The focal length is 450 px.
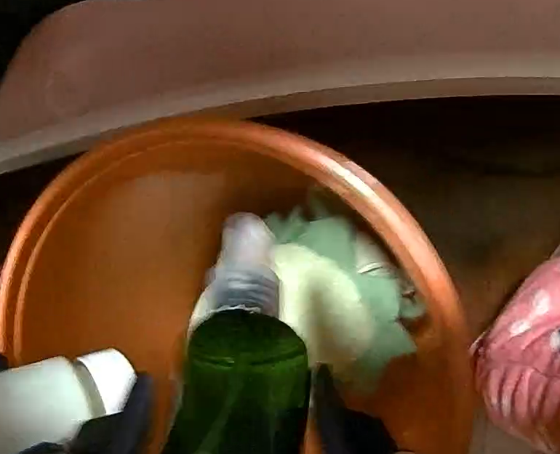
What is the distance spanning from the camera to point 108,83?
0.832 feet

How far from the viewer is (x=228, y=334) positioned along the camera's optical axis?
0.328 ft

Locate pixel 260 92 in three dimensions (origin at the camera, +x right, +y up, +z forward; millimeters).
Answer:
(-12, 88, 283)

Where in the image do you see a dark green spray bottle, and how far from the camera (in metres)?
(244,408), 0.090 metres

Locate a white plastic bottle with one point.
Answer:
[33,408]

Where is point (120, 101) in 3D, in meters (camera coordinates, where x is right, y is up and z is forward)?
(-0.105, 0.087, 0.280)

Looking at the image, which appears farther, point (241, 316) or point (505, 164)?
point (505, 164)

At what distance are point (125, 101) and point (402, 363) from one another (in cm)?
24.3

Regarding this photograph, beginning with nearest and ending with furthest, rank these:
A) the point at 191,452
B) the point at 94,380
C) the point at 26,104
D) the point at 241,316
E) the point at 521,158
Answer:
the point at 191,452
the point at 241,316
the point at 94,380
the point at 26,104
the point at 521,158

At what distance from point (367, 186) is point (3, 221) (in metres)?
0.490

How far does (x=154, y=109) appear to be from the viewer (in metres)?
0.297

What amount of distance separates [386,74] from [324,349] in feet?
0.555

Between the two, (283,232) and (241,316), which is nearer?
(241,316)

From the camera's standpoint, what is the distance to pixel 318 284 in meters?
0.247

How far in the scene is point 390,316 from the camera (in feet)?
0.794

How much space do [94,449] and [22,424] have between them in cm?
7.3

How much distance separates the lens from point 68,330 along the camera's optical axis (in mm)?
230

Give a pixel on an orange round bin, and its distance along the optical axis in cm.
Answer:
(40, 234), 19.4 cm

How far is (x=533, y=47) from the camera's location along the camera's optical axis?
21.3cm

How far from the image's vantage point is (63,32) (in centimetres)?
19.2
